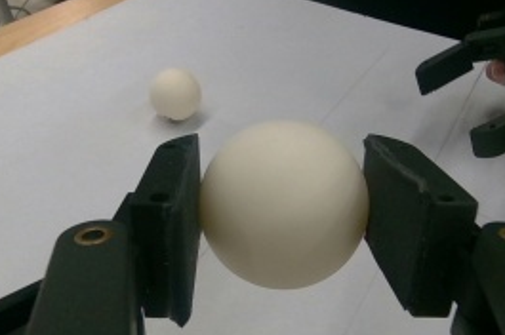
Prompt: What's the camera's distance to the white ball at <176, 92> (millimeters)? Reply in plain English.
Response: Approximately 306 millimetres.

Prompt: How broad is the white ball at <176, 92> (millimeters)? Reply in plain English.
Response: I'd estimate 39 millimetres.

